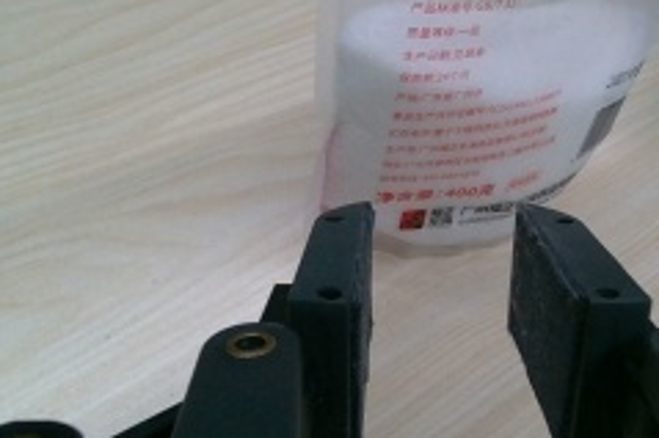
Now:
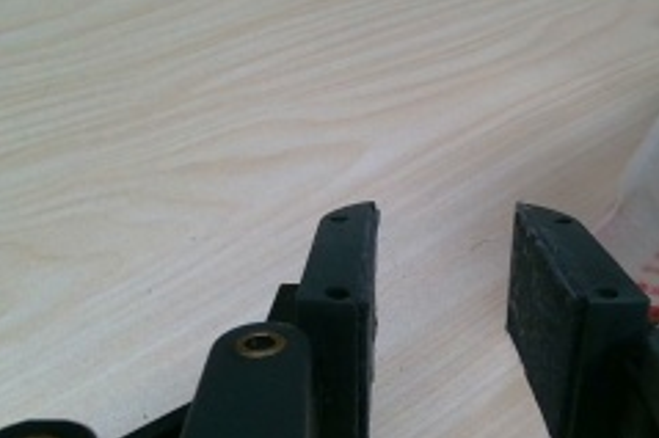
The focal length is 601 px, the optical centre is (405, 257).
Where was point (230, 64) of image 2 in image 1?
[198, 100]
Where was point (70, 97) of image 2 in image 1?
[36, 139]
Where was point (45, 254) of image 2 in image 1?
[5, 302]
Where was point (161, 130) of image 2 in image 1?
[126, 170]
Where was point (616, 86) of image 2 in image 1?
hidden
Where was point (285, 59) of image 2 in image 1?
[254, 92]
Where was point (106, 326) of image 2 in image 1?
[63, 374]
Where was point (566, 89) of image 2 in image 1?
hidden
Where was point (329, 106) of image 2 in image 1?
[297, 139]
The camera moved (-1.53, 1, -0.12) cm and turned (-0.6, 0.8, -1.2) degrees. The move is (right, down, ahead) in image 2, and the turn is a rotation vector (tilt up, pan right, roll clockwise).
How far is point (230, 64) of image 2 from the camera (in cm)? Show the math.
Match in image 1: (198, 100)
Lens distortion: small
Without the rotation = (198, 100) rotated by (0.6, -0.8, 1.2) degrees = (191, 88)
Disparity in x = 191 - 230 = -39 px
Pixels from centre = 191 - 405 = -214 px
Depth = (focal length * move right - pixels from centre * move ahead) / disparity = (601 * (-1.53) - (-214) * (-0.12)) / (-39) = (-919.53 - 25.68) / (-39) = -945.21 / (-39) = 24.2 cm
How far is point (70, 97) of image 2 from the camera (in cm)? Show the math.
Match in image 1: (36, 139)
Lens distortion: small
Without the rotation = (36, 139) rotated by (0.6, -0.8, 1.2) degrees = (26, 124)
Disparity in x = 26 - 70 = -44 px
Pixels from centre = 26 - 405 = -379 px
Depth = (focal length * move right - pixels from centre * move ahead) / disparity = (601 * (-1.53) - (-379) * (-0.12)) / (-44) = (-919.53 - 45.48) / (-44) = -965.01 / (-44) = 21.9 cm
